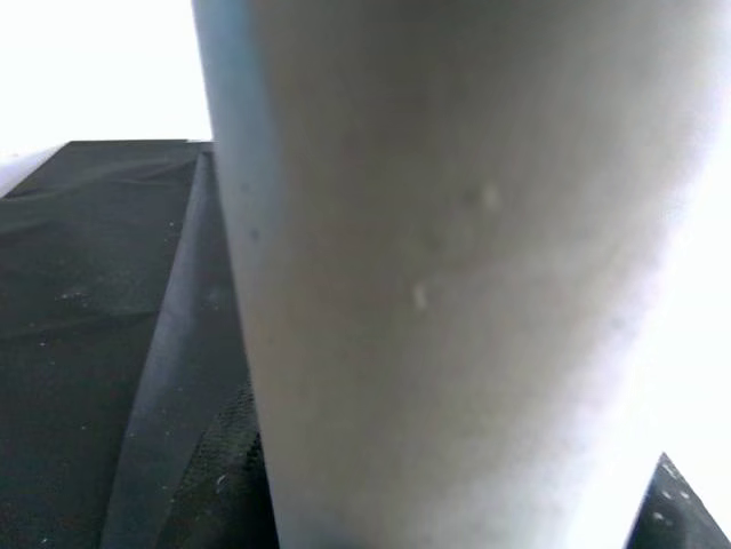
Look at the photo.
Distance of pixel (x=310, y=285) from the lens?
A. 8 centimetres B. 5 centimetres C. 3 centimetres D. 2 centimetres
-> B.
Which is the more faraway one, the leg @ (x=457, y=275) or pixel (x=130, y=431)?
A. pixel (x=130, y=431) B. the leg @ (x=457, y=275)
-> A.
How far apart are pixel (x=201, y=358) and pixel (x=431, y=259) in real space, point to point?
A. 27 centimetres B. 18 centimetres
-> A.
How far back from the lens is pixel (x=97, y=321)?
A. 17 centimetres B. 31 centimetres C. 105 centimetres D. 57 centimetres
-> B.
Tell me how far into the scene pixel (x=201, y=358) sits, measured from the camera.
A. 29 centimetres B. 44 centimetres C. 19 centimetres
-> A.
Pixel (x=407, y=307) is how far from the camera?
A. 5 centimetres B. 1 centimetre C. 2 centimetres
-> A.
What distance separates the leg @ (x=457, y=275) from pixel (x=130, y=431)?
A. 7 centimetres B. 4 centimetres C. 14 centimetres D. 25 centimetres
-> D.
How much distance separates the camera from pixel (x=500, y=491)?
A. 6 centimetres B. 14 centimetres C. 9 centimetres
-> A.
